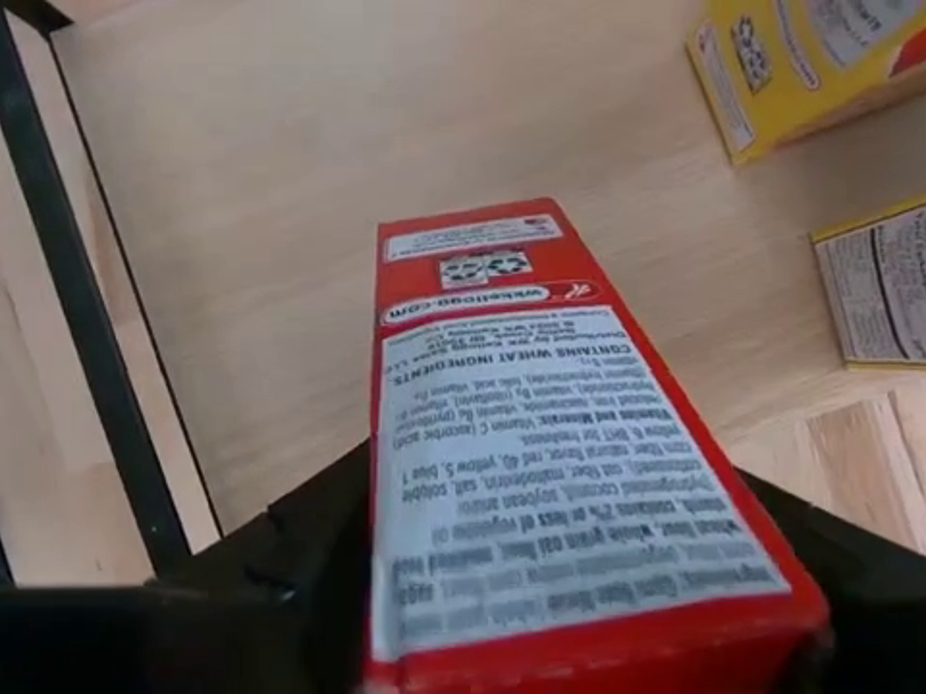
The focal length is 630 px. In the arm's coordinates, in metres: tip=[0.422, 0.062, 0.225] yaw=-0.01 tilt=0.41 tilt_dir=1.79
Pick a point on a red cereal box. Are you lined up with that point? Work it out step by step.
Red cereal box: at (550, 425)
Going straight down, the gripper lands at: (528, 453)
Error right in the picture ≈ 0.004 m
Error up in the picture ≈ 0.008 m
Picture right, in the arm's axes = (cos(yaw), sin(yaw)) = (cos(-0.01), sin(-0.01)) = (1.000, -0.010)
Picture up, in the arm's axes = (-sin(yaw), cos(yaw)) = (0.010, 1.000)
Move = error right · picture right + error up · picture up = 0.004 · (1.000, -0.010) + 0.008 · (0.010, 1.000) = (0.004, 0.008) m
Target = tip + move = (0.422, 0.062) + (0.004, 0.008) = (0.426, 0.070) m
Distance to move = √(0.004² + 0.008²) = 0.009 m
Lined up (within 0.02 m)? 0.009 < 0.02, so yes
